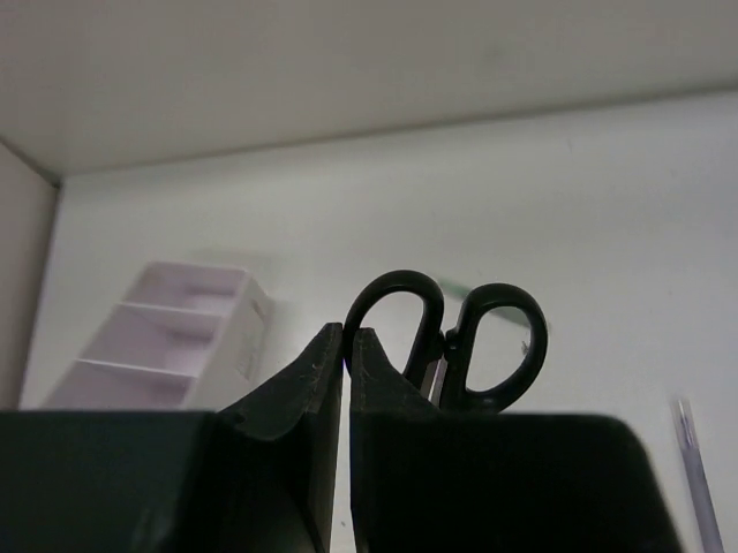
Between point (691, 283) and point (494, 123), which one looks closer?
point (691, 283)

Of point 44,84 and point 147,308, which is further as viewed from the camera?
point 44,84

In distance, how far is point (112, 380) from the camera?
32.2 cm

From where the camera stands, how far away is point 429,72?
0.427 metres

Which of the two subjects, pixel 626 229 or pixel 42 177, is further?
pixel 42 177

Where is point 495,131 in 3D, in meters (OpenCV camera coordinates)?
(0.141, -0.163, 0.483)

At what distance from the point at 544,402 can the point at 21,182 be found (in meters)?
0.562

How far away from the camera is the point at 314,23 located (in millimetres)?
368

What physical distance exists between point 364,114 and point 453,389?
0.390 m

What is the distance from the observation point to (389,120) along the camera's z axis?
0.483 m

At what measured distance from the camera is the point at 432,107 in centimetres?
47.3

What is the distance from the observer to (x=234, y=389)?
0.361 m

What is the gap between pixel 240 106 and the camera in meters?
0.447

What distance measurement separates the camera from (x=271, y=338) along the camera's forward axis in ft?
1.388

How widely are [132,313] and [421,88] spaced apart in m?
0.337

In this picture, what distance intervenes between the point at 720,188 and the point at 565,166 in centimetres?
14.5

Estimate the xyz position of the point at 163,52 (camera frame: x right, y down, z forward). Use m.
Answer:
(-0.171, -0.197, 0.380)
